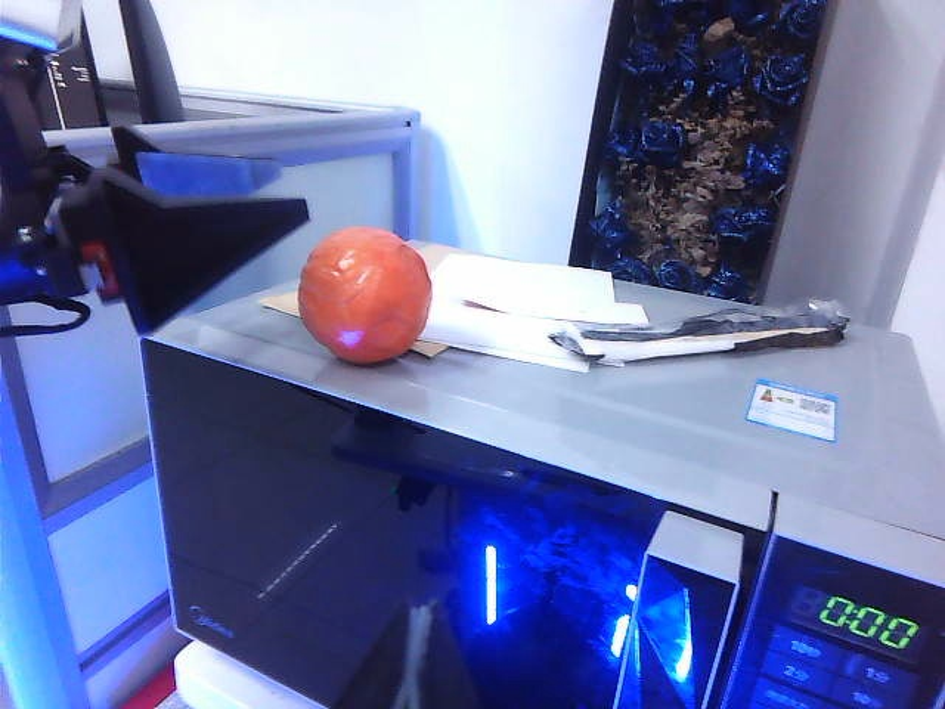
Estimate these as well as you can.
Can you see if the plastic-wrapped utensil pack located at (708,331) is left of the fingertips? No
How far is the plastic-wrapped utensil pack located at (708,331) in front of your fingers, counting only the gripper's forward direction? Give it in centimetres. 33.6 centimetres
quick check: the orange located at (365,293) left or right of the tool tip Left
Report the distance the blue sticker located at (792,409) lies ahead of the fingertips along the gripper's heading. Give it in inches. 9.8 inches
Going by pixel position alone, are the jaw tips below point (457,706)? No
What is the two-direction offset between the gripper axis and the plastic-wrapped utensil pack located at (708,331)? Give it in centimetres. 15.5 centimetres to the right and 14.4 centimetres down
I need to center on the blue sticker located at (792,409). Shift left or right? Right
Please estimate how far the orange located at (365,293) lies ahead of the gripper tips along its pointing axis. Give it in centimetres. 25.5 centimetres
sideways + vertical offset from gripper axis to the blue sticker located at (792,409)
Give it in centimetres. 17.9 centimetres to the right and 14.4 centimetres down
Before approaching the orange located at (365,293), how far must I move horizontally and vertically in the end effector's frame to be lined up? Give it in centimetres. 5.8 centimetres to the left and 7.7 centimetres down
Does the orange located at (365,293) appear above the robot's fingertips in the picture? Yes
